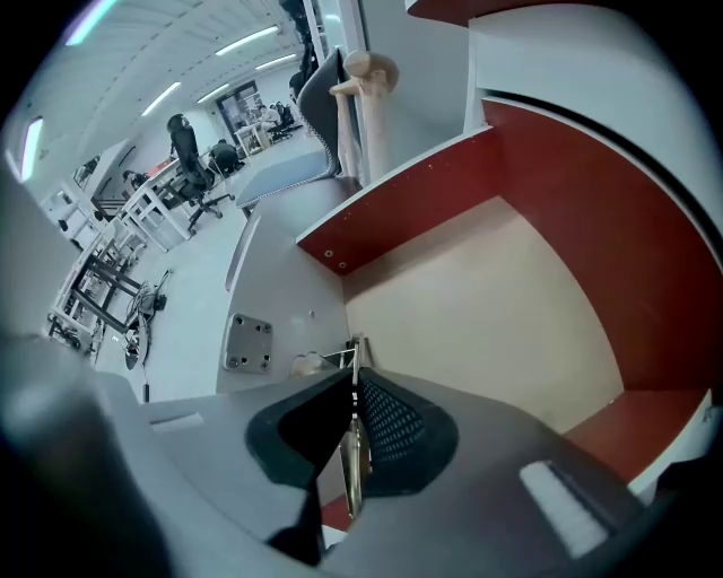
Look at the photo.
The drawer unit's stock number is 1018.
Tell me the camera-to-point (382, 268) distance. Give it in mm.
239 millimetres.
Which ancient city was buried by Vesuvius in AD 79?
Pompeii was buried when Vesuvius erupted in AD 79.
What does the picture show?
A gripper holds a metallic object near an open red-sided drawer or compartment with a beige base, with an office-like room of desks and chairs in the background.
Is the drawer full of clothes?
No, there are no clothes in it.
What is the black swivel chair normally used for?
Sitting at a desk.
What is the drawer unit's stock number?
The drawer unit's stock number is 1018.
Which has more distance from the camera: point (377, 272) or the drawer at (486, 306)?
Point (377, 272).
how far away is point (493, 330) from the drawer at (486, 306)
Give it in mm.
26 millimetres.
